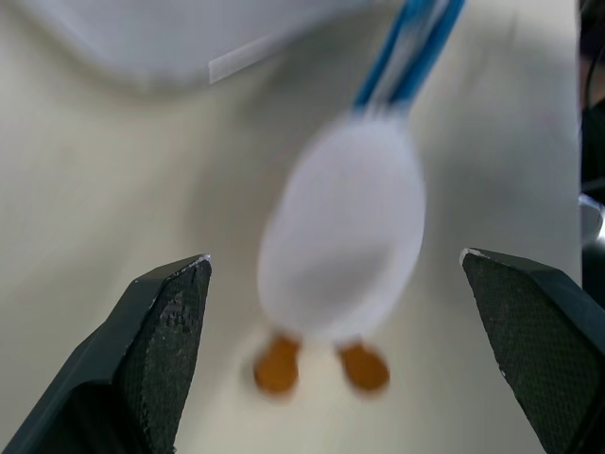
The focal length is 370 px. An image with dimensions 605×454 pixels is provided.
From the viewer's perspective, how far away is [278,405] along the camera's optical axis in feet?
0.49

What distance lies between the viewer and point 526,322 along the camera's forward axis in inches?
2.96

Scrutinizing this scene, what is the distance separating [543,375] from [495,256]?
30mm

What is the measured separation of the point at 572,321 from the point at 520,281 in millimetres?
15

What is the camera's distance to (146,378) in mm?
62

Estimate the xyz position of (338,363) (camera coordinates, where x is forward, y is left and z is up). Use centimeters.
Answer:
(16.3, -1.6, -6.0)

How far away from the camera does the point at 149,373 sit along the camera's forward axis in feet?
0.21

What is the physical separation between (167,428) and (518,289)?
0.08 m

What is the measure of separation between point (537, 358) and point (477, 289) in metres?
0.03

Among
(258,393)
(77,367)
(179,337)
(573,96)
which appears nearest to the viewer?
(77,367)

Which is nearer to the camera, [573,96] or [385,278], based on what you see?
[385,278]

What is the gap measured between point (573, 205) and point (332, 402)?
9.03 inches

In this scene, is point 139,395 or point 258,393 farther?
point 258,393

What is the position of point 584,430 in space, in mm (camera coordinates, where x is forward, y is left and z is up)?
(61, -47, -34)

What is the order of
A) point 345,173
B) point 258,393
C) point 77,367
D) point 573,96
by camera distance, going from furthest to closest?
point 573,96, point 258,393, point 345,173, point 77,367

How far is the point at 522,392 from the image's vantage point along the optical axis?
0.08 meters

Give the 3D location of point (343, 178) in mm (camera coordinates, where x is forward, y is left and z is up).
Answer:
(113, -12, 15)

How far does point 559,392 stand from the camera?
0.07m

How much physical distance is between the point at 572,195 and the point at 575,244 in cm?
5.1

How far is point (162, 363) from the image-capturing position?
0.07 metres

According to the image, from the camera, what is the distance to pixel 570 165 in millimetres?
288

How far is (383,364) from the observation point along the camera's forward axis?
16.0cm

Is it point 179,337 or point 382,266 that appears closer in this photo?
point 179,337
